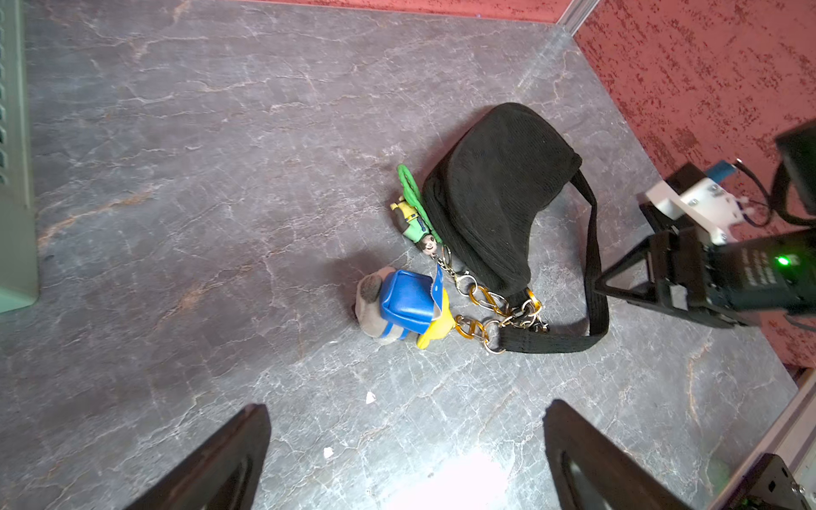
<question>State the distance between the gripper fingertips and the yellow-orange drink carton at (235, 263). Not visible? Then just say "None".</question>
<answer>None</answer>
<question>Along the gripper's forward direction, how far do the fingertips have left to the decoration at (406, 304)? Not visible? Then just say "None".</question>
<answer>approx. 11.8 cm</answer>
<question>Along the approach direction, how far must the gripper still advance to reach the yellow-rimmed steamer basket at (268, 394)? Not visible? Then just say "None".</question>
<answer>None</answer>
